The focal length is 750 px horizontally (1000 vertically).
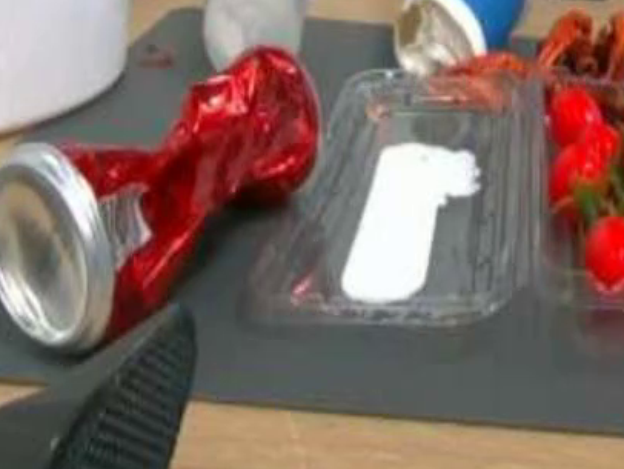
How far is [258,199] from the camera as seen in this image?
1.175ft

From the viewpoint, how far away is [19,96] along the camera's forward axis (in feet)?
1.41

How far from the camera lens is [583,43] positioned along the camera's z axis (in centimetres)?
46.3

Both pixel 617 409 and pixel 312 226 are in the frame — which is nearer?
pixel 617 409

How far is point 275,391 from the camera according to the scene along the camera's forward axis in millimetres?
269

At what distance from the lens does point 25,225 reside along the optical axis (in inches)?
10.73

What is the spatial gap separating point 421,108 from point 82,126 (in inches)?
7.55

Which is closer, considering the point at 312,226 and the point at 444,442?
the point at 444,442

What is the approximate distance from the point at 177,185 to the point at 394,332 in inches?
3.80

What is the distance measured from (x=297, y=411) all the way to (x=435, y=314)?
5.7cm

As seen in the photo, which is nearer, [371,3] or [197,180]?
[197,180]

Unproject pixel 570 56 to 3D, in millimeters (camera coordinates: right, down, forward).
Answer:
(169, -88, 468)

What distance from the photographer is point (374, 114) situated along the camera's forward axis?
0.43 meters

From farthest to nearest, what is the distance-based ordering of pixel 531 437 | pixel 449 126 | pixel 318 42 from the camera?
pixel 318 42 → pixel 449 126 → pixel 531 437

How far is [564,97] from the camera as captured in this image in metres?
0.39

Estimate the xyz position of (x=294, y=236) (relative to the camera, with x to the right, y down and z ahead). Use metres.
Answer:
(-0.006, 0.001, 0.337)

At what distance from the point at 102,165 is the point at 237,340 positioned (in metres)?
0.07

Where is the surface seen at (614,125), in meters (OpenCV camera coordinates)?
(0.160, -0.043, 0.375)

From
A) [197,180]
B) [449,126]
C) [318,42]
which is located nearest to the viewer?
[197,180]

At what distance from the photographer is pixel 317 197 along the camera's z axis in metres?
0.36

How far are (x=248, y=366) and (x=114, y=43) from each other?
0.25 metres

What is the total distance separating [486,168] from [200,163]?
14.3 cm

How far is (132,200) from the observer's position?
0.945 ft
